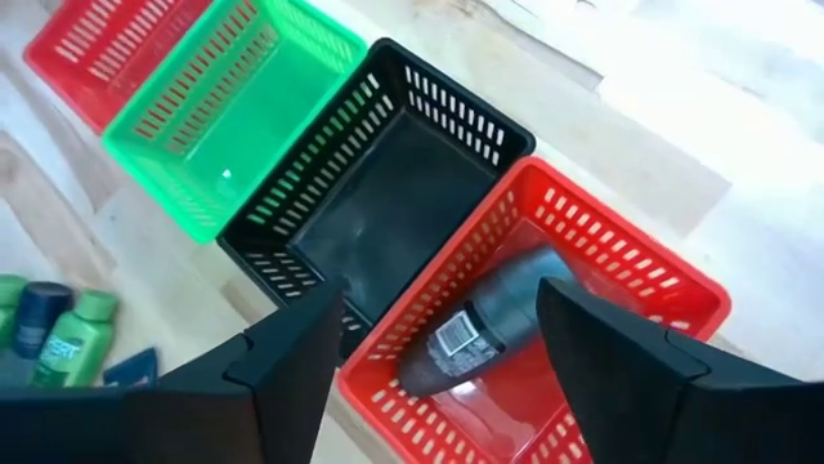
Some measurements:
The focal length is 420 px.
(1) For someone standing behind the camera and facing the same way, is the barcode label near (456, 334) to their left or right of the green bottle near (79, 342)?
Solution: right
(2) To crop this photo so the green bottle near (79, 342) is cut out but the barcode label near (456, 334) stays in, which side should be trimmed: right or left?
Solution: left
